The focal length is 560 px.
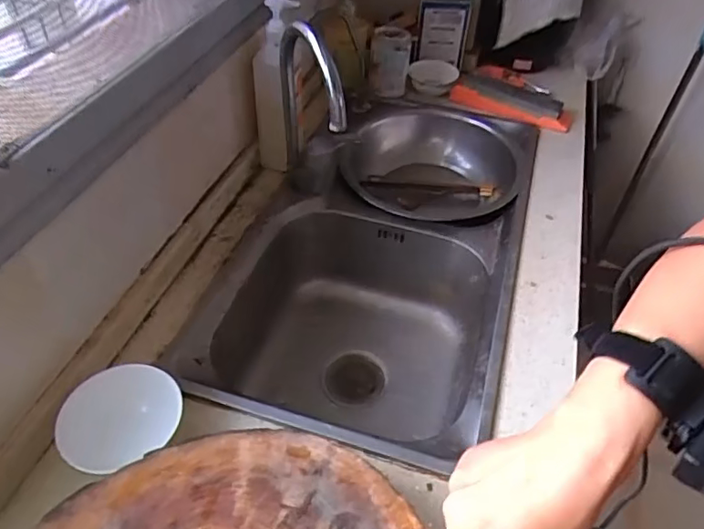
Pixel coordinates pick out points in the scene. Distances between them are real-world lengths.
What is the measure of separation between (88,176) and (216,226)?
274 millimetres

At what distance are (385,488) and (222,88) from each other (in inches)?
24.75

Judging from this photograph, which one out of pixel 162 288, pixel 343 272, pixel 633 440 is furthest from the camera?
pixel 343 272

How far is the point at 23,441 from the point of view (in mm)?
584

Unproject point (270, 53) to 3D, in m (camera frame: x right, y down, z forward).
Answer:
(-0.125, -0.323, 0.854)

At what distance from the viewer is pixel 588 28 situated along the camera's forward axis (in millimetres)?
1250

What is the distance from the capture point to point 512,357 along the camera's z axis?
0.71m

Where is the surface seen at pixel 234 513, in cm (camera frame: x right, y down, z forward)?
(-9.9, 21.1, 47.2)

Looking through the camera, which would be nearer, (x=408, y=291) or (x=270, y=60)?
(x=270, y=60)

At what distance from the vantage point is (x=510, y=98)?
1148 mm

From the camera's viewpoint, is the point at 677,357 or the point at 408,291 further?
the point at 408,291

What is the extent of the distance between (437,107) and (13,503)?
975mm

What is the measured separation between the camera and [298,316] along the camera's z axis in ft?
3.21

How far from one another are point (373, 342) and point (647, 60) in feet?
3.21

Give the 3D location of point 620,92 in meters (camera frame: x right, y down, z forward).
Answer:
(0.662, -0.424, 1.377)

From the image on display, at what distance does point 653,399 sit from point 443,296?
2.137 ft

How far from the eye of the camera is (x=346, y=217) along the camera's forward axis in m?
0.93

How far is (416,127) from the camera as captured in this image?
3.711ft

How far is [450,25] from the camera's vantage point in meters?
1.19

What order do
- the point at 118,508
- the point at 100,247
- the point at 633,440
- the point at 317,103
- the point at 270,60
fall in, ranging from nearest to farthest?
the point at 633,440 → the point at 118,508 → the point at 100,247 → the point at 270,60 → the point at 317,103

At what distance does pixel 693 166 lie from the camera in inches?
56.96

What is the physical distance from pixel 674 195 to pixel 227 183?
1.25 metres
